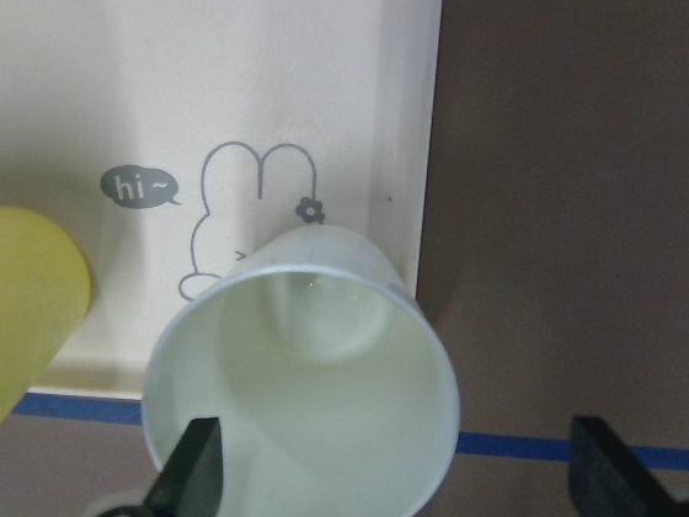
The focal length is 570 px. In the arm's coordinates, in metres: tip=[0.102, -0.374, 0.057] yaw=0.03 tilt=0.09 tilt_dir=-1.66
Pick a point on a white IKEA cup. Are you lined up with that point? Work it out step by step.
White IKEA cup: pixel (314, 356)
Where the gripper would land: (393, 355)
Offset right in the picture ~ -0.030 m
Offset up in the picture ~ -0.007 m
Picture right, in the arm's axes = (cos(yaw), sin(yaw)) = (cos(0.03), sin(0.03)) = (1.000, 0.030)
Picture up, in the arm's axes = (-sin(yaw), cos(yaw)) = (-0.030, 1.000)
Move = offset right * picture right + offset up * picture up = -0.030 * (1.000, 0.030) + (-0.007) * (-0.030, 1.000) = (-0.030, -0.008) m
Goal = tip + move = (0.102, -0.374) + (-0.030, -0.008) = (0.072, -0.382) m
Distance to move = sqrt((-0.030)**2 + (-0.008)**2) = 0.031 m
Lined up (within 0.02 m)? 0.031 >= 0.02, so no
